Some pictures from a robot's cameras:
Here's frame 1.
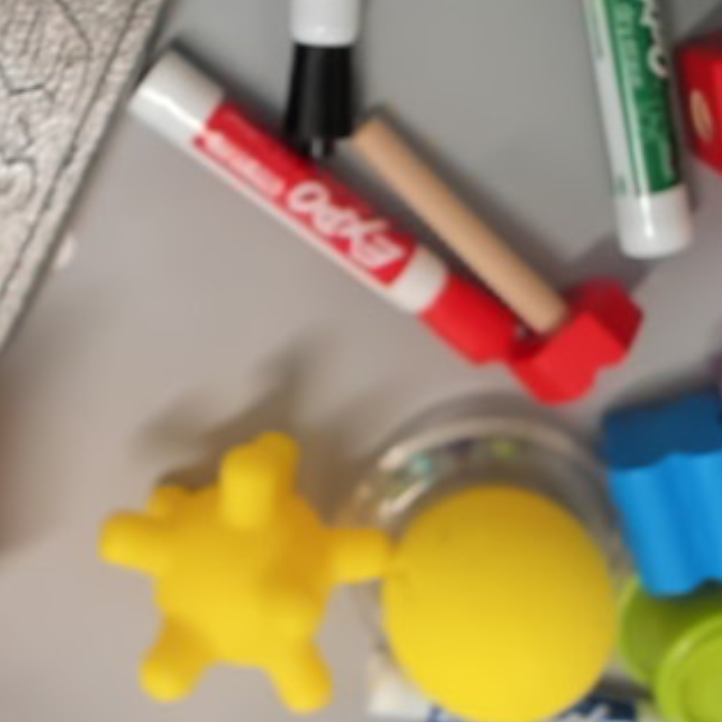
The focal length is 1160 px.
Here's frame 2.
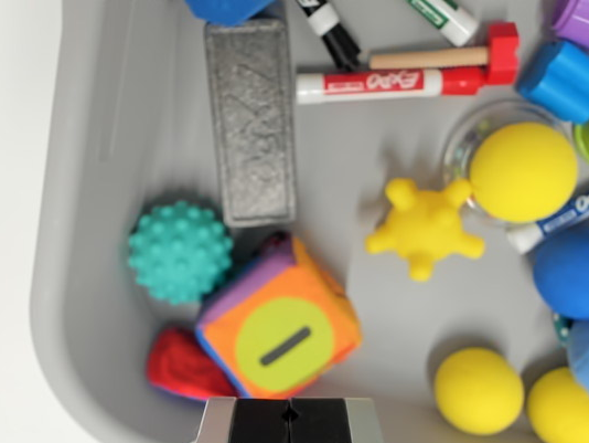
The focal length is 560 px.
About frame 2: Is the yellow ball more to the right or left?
Right
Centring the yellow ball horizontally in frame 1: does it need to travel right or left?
Left
